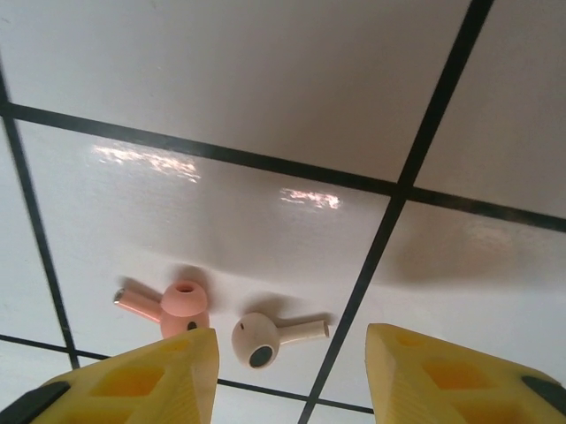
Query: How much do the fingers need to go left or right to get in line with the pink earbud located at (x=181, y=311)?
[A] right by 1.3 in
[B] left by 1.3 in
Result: B
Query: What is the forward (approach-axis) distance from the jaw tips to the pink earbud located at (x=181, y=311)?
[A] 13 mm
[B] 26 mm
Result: A
